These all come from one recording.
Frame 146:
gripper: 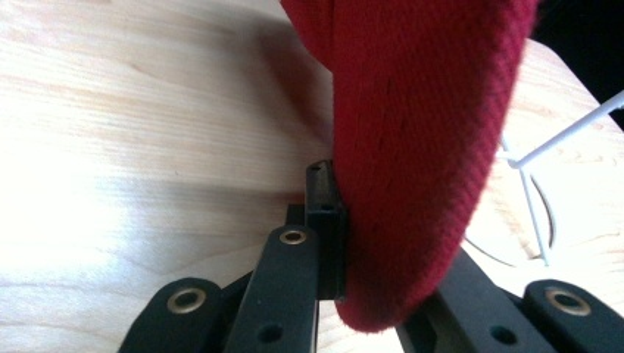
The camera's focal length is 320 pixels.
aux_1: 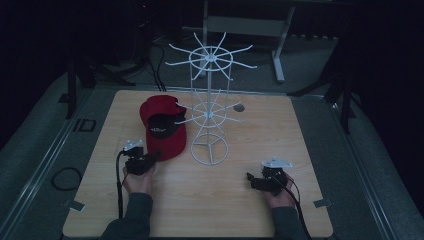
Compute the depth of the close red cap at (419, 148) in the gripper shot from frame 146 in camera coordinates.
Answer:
5.6 centimeters.
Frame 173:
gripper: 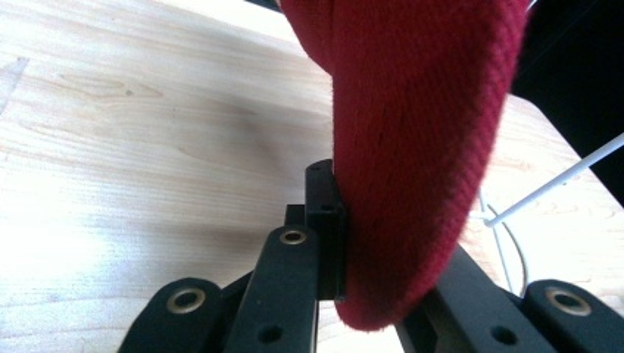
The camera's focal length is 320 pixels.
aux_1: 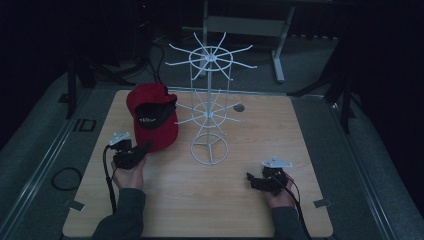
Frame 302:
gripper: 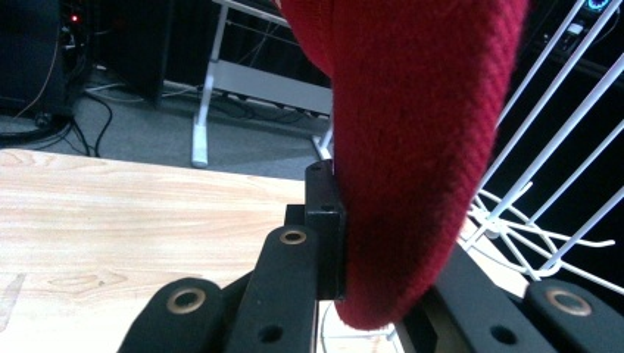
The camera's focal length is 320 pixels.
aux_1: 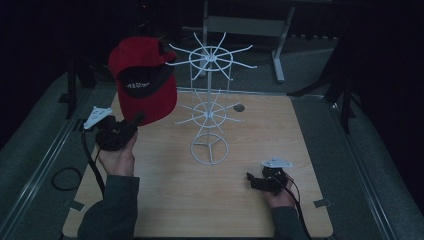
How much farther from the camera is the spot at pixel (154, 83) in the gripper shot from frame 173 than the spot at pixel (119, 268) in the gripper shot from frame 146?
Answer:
12.1 centimeters.
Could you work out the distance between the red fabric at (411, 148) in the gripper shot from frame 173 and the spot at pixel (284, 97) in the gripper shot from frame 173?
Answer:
24.6 centimeters.
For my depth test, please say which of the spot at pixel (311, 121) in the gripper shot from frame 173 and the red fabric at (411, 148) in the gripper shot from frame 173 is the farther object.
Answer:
The spot at pixel (311, 121) in the gripper shot from frame 173.
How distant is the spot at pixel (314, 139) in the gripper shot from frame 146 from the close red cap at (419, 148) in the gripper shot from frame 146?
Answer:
13.6 centimeters.
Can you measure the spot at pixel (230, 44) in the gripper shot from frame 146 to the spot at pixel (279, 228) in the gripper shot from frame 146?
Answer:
16.4 centimeters.
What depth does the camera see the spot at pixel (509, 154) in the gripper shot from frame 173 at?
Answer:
42.7 centimeters.
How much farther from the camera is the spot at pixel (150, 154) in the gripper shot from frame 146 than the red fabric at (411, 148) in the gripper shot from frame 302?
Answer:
8.4 centimeters.
